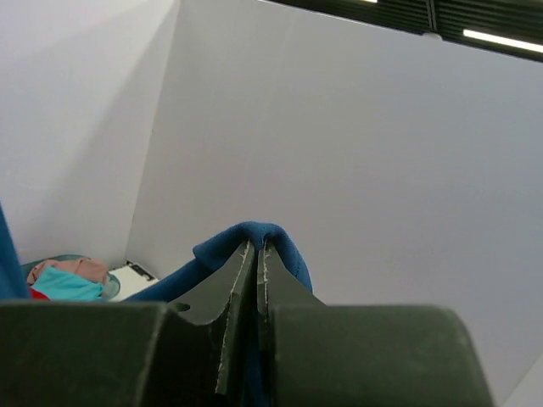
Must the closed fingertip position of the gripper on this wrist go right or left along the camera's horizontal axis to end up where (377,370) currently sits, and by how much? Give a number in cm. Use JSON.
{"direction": "right", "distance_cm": 1.6}

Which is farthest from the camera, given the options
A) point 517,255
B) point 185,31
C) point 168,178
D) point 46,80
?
point 168,178

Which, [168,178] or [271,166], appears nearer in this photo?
[271,166]

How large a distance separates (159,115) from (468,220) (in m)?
0.961

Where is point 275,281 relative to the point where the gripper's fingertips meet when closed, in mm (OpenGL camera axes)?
(7, -4, 54)

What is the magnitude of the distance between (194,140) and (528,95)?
0.858m

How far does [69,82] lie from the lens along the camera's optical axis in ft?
2.772

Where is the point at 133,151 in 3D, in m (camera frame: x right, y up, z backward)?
(-0.463, 0.192, -1.109)

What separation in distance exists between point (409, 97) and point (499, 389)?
26.96 inches

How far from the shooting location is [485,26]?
263.5 cm

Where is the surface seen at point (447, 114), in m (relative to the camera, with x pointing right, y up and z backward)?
(0.386, 0.206, -0.724)

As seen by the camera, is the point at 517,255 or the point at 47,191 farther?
the point at 47,191

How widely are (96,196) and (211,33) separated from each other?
62.0 cm

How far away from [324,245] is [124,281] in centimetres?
71.3

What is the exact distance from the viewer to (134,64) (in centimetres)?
97.6

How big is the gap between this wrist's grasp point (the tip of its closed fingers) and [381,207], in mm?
720

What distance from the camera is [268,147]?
940mm

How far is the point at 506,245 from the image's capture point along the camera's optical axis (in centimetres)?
69.8

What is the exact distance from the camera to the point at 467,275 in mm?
740

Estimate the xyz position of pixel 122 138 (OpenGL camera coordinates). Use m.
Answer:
(-0.475, 0.223, -1.052)

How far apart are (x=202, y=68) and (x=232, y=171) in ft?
1.084

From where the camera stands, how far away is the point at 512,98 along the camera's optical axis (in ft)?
2.186

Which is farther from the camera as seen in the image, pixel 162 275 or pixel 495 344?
pixel 162 275

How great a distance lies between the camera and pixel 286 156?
918 millimetres

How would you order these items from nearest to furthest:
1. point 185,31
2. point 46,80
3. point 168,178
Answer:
point 46,80 → point 185,31 → point 168,178

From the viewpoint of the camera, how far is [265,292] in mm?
87

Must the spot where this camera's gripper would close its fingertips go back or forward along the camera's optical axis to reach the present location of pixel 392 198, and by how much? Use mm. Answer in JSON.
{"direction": "forward", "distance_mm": 650}
